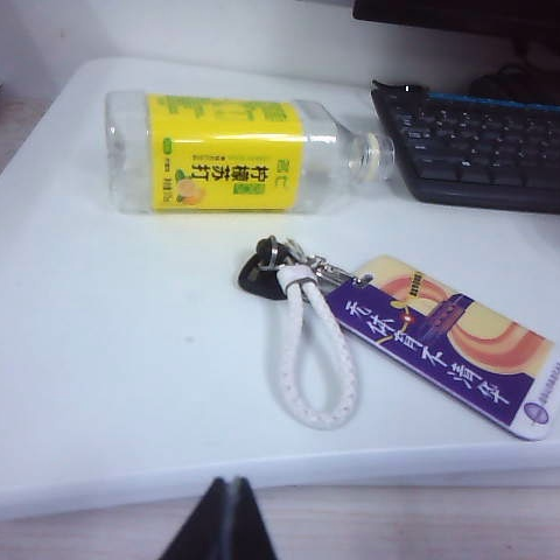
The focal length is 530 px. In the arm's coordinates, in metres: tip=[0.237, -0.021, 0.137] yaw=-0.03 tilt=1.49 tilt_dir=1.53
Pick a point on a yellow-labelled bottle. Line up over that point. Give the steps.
Yellow-labelled bottle: at (235, 153)
Spot straight below the gripper: below the picture
Error right in the picture ≈ -0.018 m
Error up in the picture ≈ 0.222 m
Picture right, in the arm's axes = (cos(yaw), sin(yaw)) = (cos(-0.03), sin(-0.03)) = (1.000, -0.030)
Picture up, in the arm's axes = (-sin(yaw), cos(yaw)) = (0.030, 1.000)
Move = error right × picture right + error up × picture up = -0.018 × (1.000, -0.030) + 0.222 × (0.030, 1.000) = (-0.011, 0.223) m
Goal = tip + move = (0.237, -0.021) + (-0.011, 0.223) = (0.226, 0.202) m
Length of the move = √((-0.011)² + 0.223²) = 0.223 m
Lined up before moving (within 0.02 m)? 0.223 ≥ 0.02, so no
